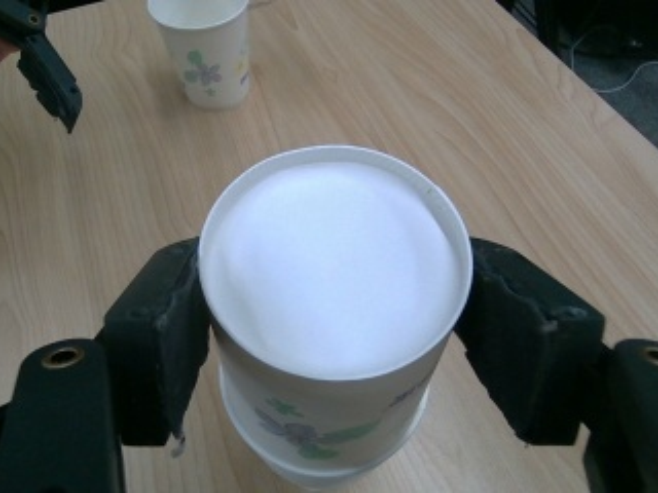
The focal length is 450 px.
Guess how far the spot at [430, 124] is from the lens.
36.0 cm

Along the viewing direction, how far away is the spot at [233, 72]?
33.8 cm

Taking depth into account, what's the distance between the spot at [206, 155] and the spot at [233, 72]?
6.6 cm

Is the spot at [206, 155] or the spot at [642, 93] the nearer one?
the spot at [206, 155]

Camera distance of the spot at [245, 161]?
33.6 cm

How far away from the viewer does the spot at [218, 56] sit?
31.7 cm

Find the distance between the spot at [245, 161] and the spot at [430, 124].
14.9 cm

Estimate depth: the spot at [323, 136].
35.0 cm

